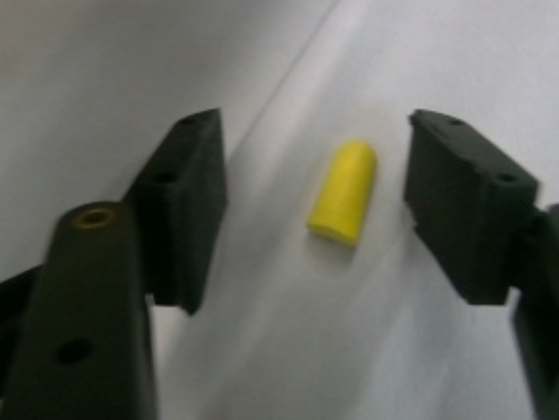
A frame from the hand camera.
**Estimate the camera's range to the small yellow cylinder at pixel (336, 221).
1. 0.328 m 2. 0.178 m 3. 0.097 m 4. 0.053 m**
3. 0.097 m

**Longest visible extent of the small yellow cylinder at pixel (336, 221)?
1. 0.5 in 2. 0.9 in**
2. 0.9 in

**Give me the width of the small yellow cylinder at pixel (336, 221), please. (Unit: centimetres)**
1.1 cm

